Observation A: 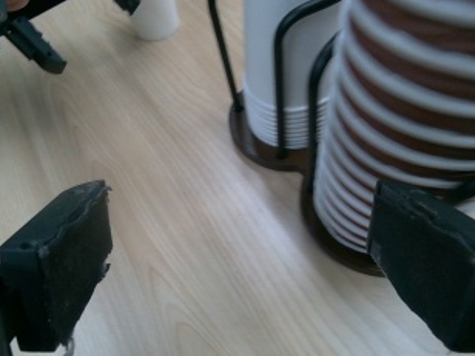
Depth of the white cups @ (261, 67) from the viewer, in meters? Around 0.220 m.
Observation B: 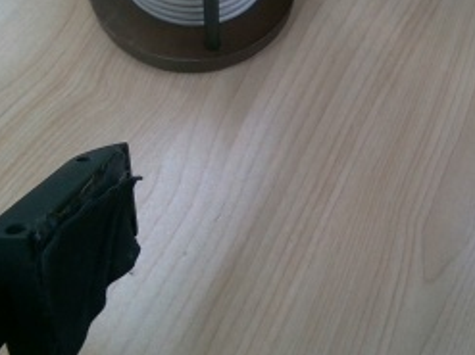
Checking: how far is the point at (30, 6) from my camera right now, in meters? That's 0.216 m.
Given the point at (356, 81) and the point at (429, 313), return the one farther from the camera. The point at (356, 81) is further.
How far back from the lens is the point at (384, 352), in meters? Close to 0.168 m.
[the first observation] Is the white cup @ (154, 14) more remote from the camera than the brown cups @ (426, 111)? yes
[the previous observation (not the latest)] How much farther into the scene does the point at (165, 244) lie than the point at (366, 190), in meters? 0.096 m more distance.
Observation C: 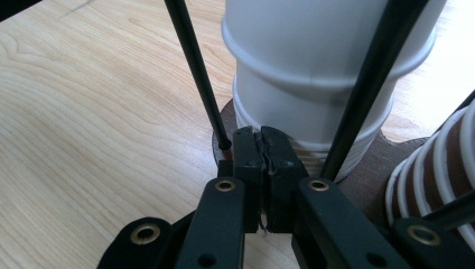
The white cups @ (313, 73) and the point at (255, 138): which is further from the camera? The more distant is the point at (255, 138).
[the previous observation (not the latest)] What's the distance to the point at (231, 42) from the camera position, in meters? The depth is 0.198 m.
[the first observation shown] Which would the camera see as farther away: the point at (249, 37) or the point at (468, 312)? The point at (249, 37) is the more distant one.
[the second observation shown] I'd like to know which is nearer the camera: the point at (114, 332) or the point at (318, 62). The point at (114, 332) is closer.
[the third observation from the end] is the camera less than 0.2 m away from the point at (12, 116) no
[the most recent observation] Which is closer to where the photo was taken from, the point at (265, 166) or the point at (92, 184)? The point at (265, 166) sits closer.
